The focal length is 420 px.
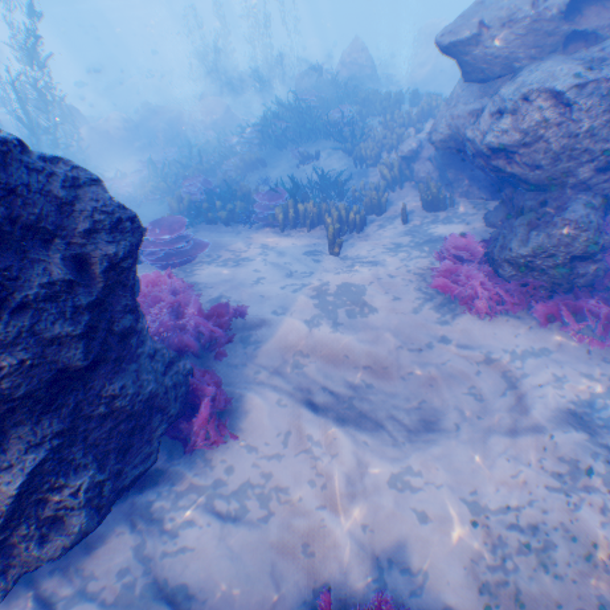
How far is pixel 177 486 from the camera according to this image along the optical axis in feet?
17.0

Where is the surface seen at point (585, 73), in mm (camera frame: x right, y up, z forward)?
(4688, 3874, 6481)

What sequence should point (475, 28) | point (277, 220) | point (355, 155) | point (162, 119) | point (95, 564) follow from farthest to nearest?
point (162, 119) → point (355, 155) → point (277, 220) → point (475, 28) → point (95, 564)

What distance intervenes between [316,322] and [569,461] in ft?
12.8

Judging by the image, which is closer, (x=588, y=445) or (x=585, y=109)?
(x=588, y=445)

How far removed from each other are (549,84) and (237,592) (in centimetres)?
838

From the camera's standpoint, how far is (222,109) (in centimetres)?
2248

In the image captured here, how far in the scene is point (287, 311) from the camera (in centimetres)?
744

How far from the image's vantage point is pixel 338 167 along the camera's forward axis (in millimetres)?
13834

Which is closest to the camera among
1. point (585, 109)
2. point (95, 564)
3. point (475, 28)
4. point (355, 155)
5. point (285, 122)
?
point (95, 564)

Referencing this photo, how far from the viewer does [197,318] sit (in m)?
6.51

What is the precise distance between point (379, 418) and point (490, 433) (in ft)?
4.65

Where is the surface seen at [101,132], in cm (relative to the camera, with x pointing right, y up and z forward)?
(-1016, 867, 2074)

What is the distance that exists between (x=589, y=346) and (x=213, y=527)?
578 cm

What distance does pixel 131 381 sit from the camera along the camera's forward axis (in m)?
4.55

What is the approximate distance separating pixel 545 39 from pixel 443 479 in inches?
335

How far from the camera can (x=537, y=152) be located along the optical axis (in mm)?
7070

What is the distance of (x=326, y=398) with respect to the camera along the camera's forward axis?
6.11 m

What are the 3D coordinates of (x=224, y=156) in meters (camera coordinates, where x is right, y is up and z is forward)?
(-3.04, 5.66, 15.60)

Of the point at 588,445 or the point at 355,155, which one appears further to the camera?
the point at 355,155

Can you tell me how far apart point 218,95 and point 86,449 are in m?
24.6

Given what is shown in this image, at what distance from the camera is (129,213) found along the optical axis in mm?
4410

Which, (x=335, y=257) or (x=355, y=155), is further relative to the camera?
(x=355, y=155)
